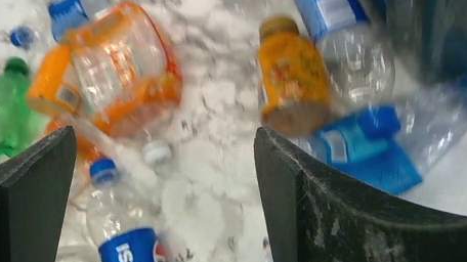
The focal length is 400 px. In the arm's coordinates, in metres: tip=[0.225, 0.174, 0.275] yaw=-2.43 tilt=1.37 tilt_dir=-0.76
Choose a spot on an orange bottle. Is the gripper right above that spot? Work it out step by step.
Orange bottle: at (295, 88)
Where the gripper would land: (305, 224)
Gap right in the picture ≈ 0.019 m (measured in the arm's xy plane; from this camera angle, the point appears left of the landing spot)
Gap up in the picture ≈ 0.102 m
Picture right, in the arm's axes = (cos(yaw), sin(yaw)) = (cos(-2.43), sin(-2.43)) = (-0.757, -0.653)
Picture up, in the arm's axes = (-sin(yaw), cos(yaw)) = (0.653, -0.757)
Move = gap right · picture right + gap up · picture up = 0.019 · (-0.757, -0.653) + 0.102 · (0.653, -0.757) = (0.052, -0.090) m
Target = tip + move = (0.225, 0.174) + (0.052, -0.090) = (0.277, 0.084) m
Distance to move = √(0.052² + (-0.090)²) = 0.104 m
Lined up (within 0.02 m)? 0.104 ≥ 0.02, so no
